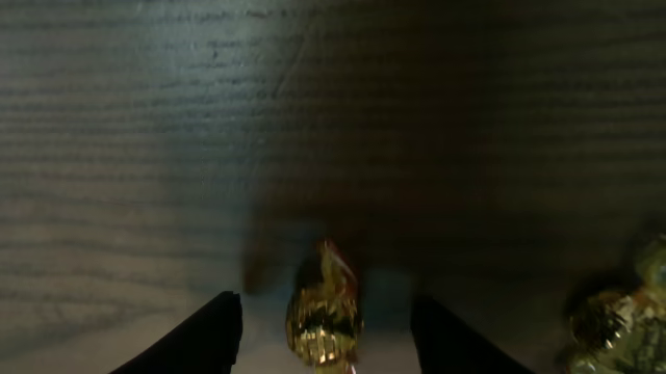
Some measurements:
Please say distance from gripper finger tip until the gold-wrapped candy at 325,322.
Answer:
I'd put it at 1.5 cm.
